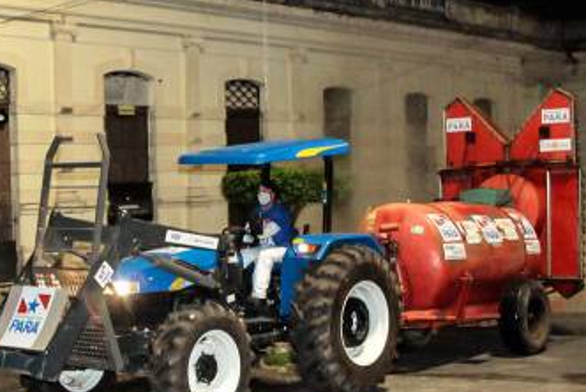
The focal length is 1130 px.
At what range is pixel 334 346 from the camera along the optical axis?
9.51m

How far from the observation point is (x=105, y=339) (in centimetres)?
826

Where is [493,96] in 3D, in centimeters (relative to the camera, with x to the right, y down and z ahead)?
(600, -305, 3504)

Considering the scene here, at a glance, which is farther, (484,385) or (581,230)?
(581,230)

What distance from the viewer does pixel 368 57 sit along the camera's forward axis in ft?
95.8

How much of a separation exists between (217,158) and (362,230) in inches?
104

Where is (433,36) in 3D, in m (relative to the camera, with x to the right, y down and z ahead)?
(3.87, -4.46, 31.92)

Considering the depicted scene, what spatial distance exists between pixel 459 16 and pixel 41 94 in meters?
16.4

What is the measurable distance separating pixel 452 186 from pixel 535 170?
120 centimetres

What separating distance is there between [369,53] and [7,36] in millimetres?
11994

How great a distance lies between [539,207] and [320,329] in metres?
4.90

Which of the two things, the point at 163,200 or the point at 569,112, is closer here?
the point at 569,112

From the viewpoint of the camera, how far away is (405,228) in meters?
11.5

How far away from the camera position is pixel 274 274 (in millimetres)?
10005

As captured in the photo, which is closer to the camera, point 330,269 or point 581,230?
point 330,269

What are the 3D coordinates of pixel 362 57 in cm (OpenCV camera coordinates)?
(176, -354, 2901)

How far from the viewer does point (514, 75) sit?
36.4 m

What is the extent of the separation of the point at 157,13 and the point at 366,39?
784cm

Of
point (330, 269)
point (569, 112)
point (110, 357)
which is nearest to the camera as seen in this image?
point (110, 357)

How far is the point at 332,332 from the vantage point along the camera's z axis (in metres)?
9.51

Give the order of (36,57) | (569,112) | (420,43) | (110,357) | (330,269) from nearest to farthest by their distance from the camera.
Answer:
1. (110,357)
2. (330,269)
3. (569,112)
4. (36,57)
5. (420,43)

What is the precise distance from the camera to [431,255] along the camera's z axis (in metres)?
11.4

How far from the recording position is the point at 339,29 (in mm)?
27989
